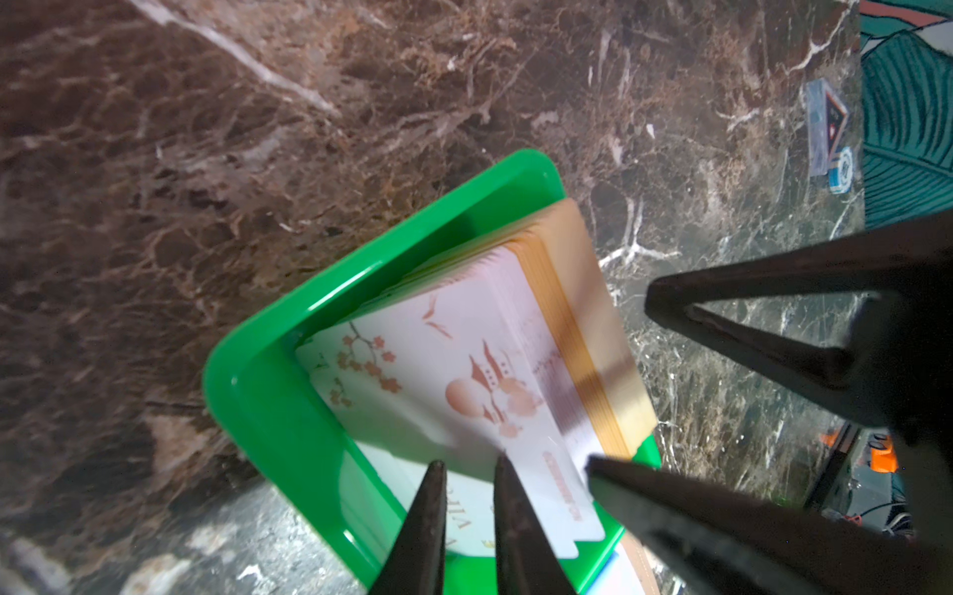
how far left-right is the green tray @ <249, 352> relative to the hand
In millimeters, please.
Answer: left by 40 millimeters
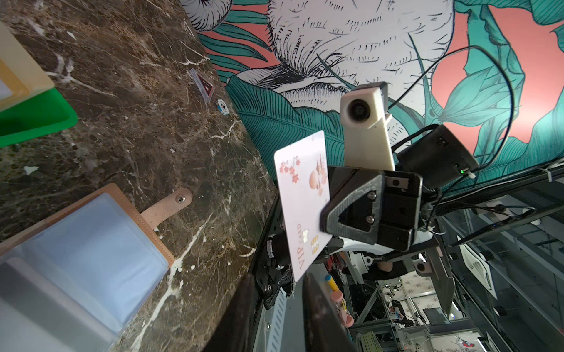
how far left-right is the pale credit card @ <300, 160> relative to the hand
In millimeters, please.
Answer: right by 17 millimeters
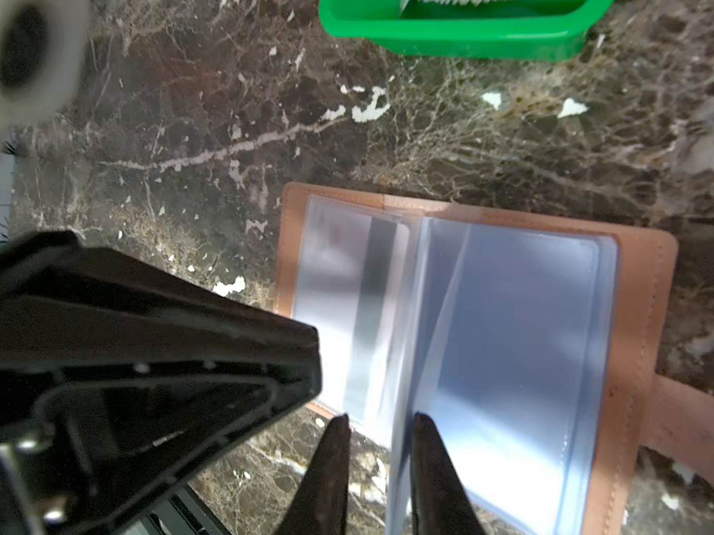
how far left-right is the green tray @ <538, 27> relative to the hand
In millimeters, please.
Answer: right by 44 millimeters
